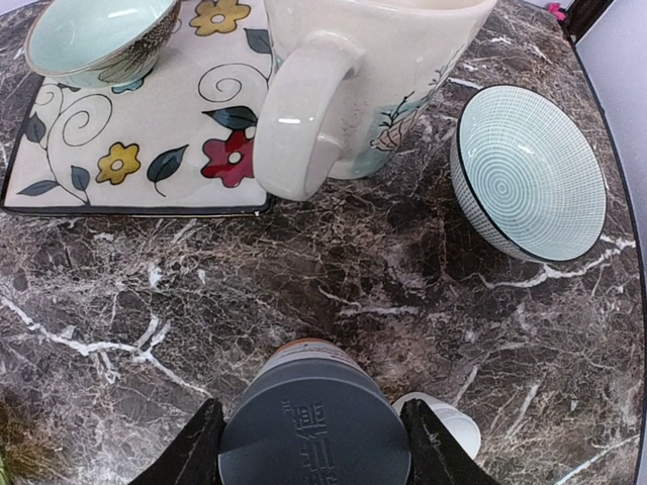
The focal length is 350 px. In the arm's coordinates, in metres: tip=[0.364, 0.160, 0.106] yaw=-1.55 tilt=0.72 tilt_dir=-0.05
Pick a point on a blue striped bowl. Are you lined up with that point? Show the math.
Blue striped bowl: pixel (527, 174)
Going straight down, the gripper lands at: (315, 419)
Offset right in the picture ≈ 0.149 m
Offset up in the picture ≈ 0.123 m
Picture right, in the arm's axes = (cos(yaw), sin(yaw)) = (cos(-1.55), sin(-1.55)) = (0.021, -1.000)
Picture up, in the arm's axes = (-sin(yaw), cos(yaw)) = (1.000, 0.021)
Move = offset right · picture right + offset up · picture up = 0.149 · (0.021, -1.000) + 0.123 · (1.000, 0.021) = (0.126, -0.146) m
New position = tip + move = (0.364, 0.160) + (0.126, -0.146) = (0.490, 0.014) m
Distance to move = √(0.126² + (-0.146)²) = 0.193 m
Lined up (within 0.02 m)? 0.193 ≥ 0.02, so no
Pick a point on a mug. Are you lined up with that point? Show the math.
Mug: pixel (362, 65)
Going straight down, the gripper lands at: (315, 419)
Offset right in the picture ≈ 0.015 m
Offset up in the picture ≈ 0.110 m
Picture right, in the arm's axes = (cos(yaw), sin(yaw)) = (cos(-1.55), sin(-1.55)) = (0.021, -1.000)
Picture up, in the arm's axes = (-sin(yaw), cos(yaw)) = (1.000, 0.021)
Move = offset right · picture right + offset up · picture up = 0.015 · (0.021, -1.000) + 0.110 · (1.000, 0.021) = (0.110, -0.013) m
New position = tip + move = (0.364, 0.160) + (0.110, -0.013) = (0.474, 0.147) m
Distance to move = √(0.110² + (-0.013)²) = 0.111 m
Lined up (within 0.02 m)? 0.111 ≥ 0.02, so no
